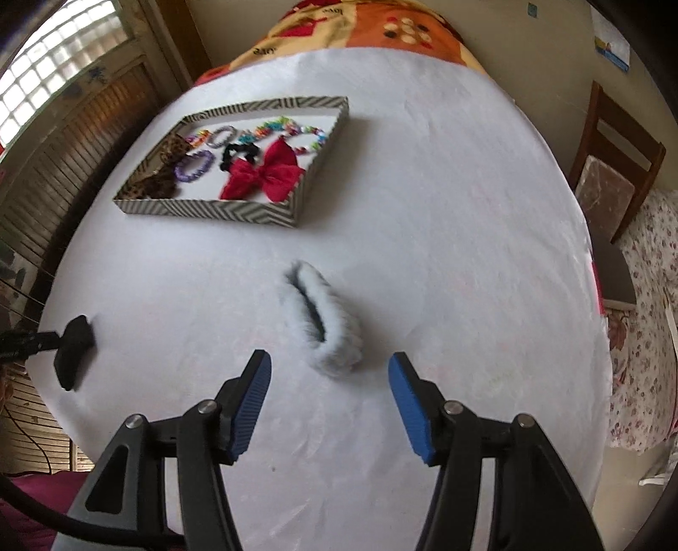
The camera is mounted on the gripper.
Of the surface at (455, 398) and the surface at (475, 207), the more distant from the viewpoint is the surface at (475, 207).
The surface at (235, 414) and the surface at (184, 123) are 532 millimeters apart.
In this photo, of the surface at (235, 414) and the surface at (184, 123), the more distant one is the surface at (184, 123).
The z-distance from the camera to the surface at (146, 118) is 513 millimeters.
The 3D distance between the surface at (455, 398) and the surface at (475, 207) comes to 190 millimeters.
